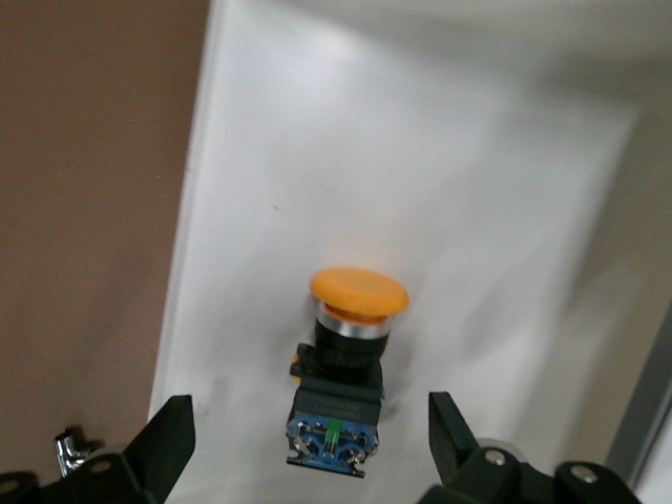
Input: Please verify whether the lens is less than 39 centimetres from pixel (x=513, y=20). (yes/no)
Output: Yes.
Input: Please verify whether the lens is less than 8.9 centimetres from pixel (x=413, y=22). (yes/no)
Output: No.
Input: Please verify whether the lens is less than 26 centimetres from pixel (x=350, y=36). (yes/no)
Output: Yes.
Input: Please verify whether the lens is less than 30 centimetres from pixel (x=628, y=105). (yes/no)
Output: Yes.
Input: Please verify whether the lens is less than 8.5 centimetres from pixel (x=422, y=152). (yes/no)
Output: No.
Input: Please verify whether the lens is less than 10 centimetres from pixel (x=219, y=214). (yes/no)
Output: No.
